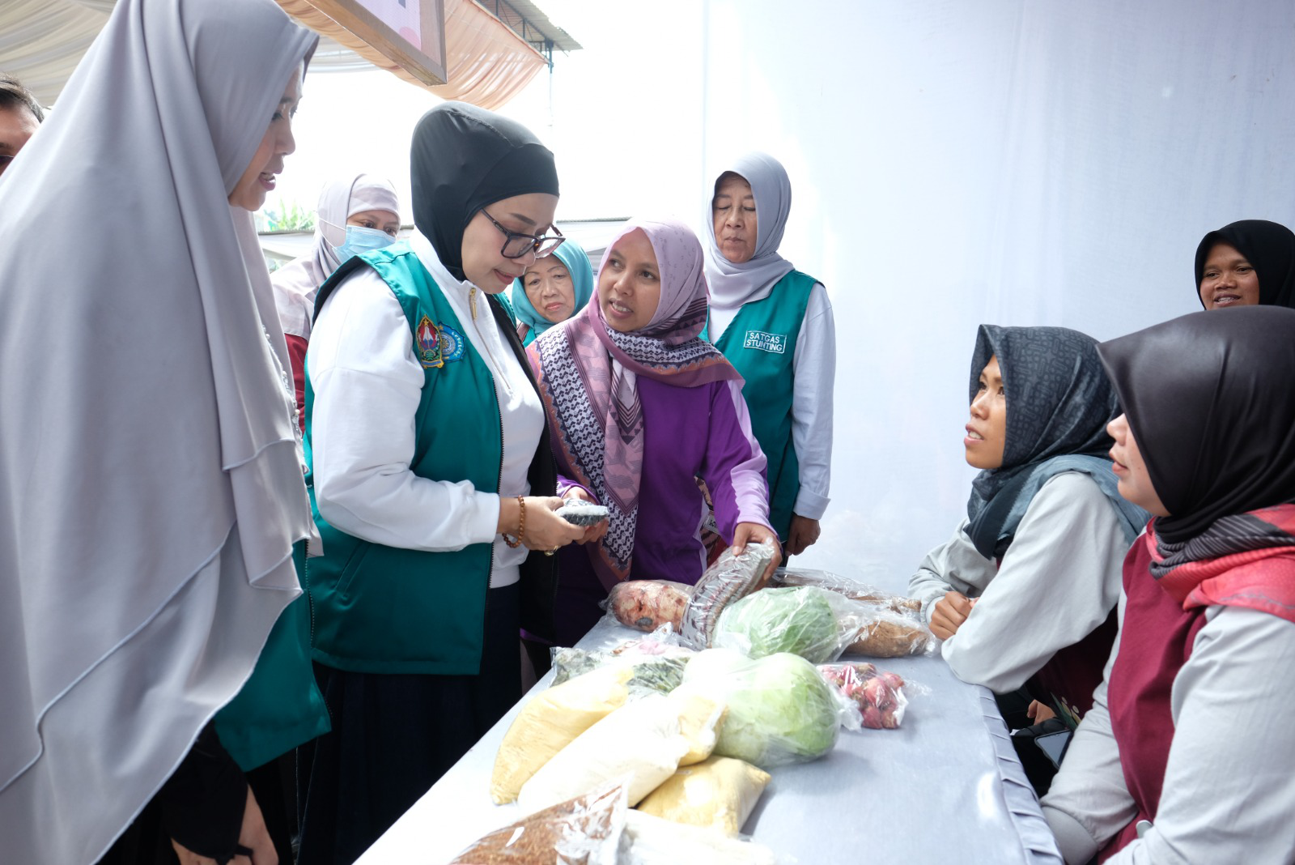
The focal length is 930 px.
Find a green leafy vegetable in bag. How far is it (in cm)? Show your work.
Pixel: (787, 623)
Endpoints: (720, 616), (841, 631)
Size in the image = sqrt((841 - 720)**2 + (631 - 616)**2) = 122 px
True size ~ 20.0 cm
Distance = focal length * true size / size in the image = 930 * 20.0 / 122 = 152.5 cm
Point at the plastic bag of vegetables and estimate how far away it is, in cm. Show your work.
Pixel: (767, 706)
Endpoints: (688, 667), (835, 739)
Size in the image = sqrt((835 - 688)**2 + (739 - 667)**2) = 164 px
True size ~ 22.0 cm
Distance = focal length * true size / size in the image = 930 * 22.0 / 164 = 124.8 cm
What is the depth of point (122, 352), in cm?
104.0
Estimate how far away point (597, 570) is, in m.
1.934
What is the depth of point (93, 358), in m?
1.014
